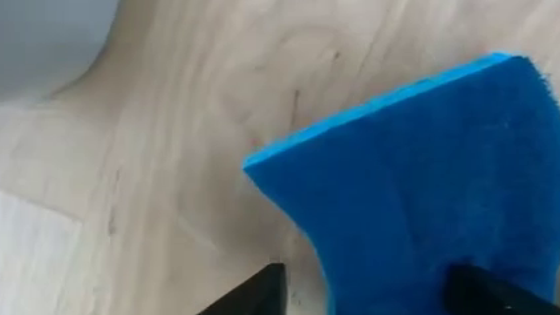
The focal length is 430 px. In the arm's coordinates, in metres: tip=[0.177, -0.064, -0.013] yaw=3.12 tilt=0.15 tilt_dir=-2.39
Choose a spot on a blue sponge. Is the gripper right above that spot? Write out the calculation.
Blue sponge: at (437, 223)
Where the gripper would land: (365, 276)
Offset right in the picture ≈ 0.017 m
Offset up in the picture ≈ 0.015 m
Picture right, in the arm's axes = (cos(yaw), sin(yaw)) = (cos(3.12), sin(3.12)) = (-1.000, 0.022)
Picture up, in the arm's axes = (-sin(yaw), cos(yaw)) = (-0.022, -1.000)
Move = offset right · picture right + offset up · picture up = 0.017 · (-1.000, 0.022) + 0.015 · (-0.022, -1.000) = (-0.017, -0.015) m
Goal = tip + move = (0.177, -0.064) + (-0.017, -0.015) = (0.160, -0.079) m
Length of the move = √((-0.017)² + (-0.015)²) = 0.023 m
Lined up (within 0.02 m)? 0.023 ≥ 0.02, so no
